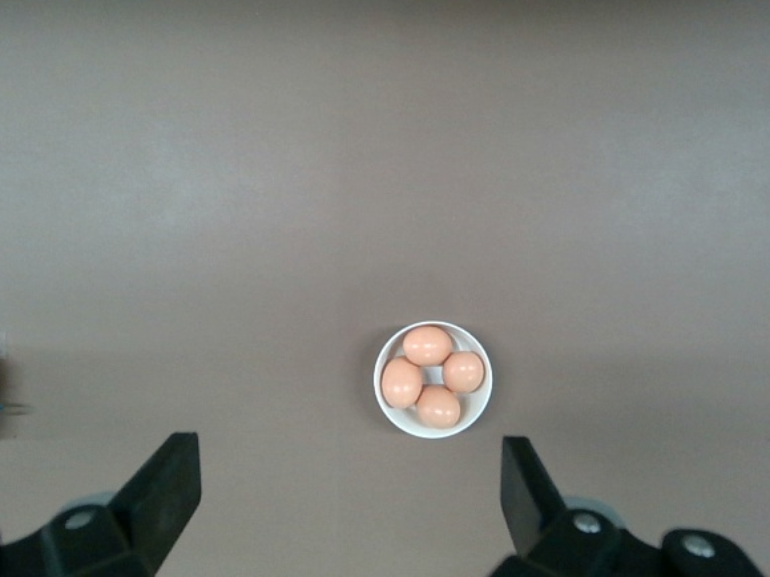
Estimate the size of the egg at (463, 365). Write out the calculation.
True size ≈ 4.0 cm
Edges: (463, 351), (463, 391)
Size in pixels = 391 - 351 = 40 px
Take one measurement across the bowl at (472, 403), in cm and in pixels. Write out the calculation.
True size ≈ 12.2 cm
Edges: (374, 379), (492, 379)
Size in pixels = 492 - 374 = 118 px
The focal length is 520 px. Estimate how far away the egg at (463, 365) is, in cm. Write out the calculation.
Distance from the camera = focal length × true size / size in pixels = 520 × 4.0 / 40 = 52.0 cm
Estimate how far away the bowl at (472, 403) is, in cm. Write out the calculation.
Distance from the camera = focal length × true size / size in pixels = 520 × 12.2 / 118 = 53.8 cm
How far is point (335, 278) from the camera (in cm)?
56.8
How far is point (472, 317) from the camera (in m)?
0.566
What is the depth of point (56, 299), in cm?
57.4
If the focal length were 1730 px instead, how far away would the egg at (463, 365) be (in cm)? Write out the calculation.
Distance from the camera = focal length × true size / size in pixels = 1730 × 4.0 / 40 = 173.0 cm
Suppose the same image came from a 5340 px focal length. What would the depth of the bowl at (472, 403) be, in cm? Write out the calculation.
Distance from the camera = focal length × true size / size in pixels = 5340 × 12.2 / 118 = 552.1 cm
